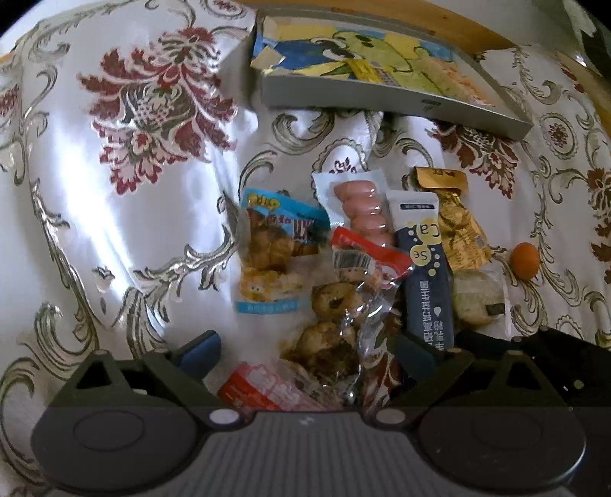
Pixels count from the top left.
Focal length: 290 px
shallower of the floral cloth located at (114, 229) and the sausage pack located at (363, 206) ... floral cloth
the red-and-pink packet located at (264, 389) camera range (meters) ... 0.137
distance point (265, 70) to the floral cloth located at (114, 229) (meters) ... 0.175
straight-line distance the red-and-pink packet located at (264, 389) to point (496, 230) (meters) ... 0.264
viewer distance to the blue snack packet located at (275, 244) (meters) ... 0.192
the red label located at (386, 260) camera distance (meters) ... 0.190
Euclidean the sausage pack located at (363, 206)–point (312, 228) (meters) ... 0.046
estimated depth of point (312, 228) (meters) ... 0.200
